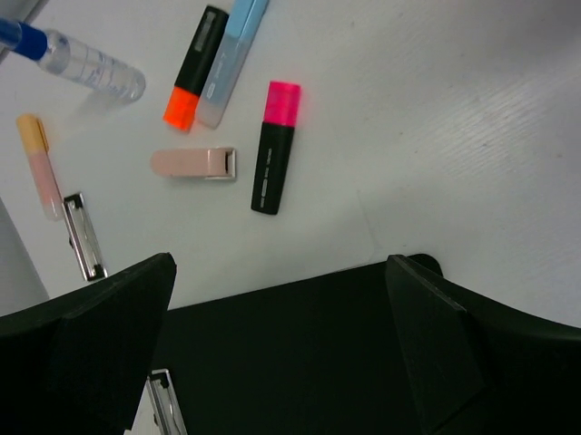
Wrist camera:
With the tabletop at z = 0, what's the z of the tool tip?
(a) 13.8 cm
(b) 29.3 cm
a
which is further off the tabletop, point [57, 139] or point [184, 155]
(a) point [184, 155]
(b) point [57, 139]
a
